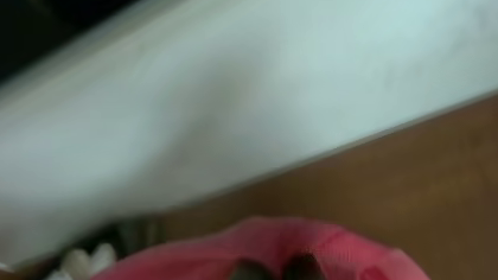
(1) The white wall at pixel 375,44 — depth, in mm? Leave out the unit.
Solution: 504
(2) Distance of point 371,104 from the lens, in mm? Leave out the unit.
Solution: 610
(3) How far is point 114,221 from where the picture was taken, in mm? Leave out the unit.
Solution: 900
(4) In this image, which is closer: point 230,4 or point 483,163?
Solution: point 230,4
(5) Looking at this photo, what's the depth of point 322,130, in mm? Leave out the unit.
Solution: 662
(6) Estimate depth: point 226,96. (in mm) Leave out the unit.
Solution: 579
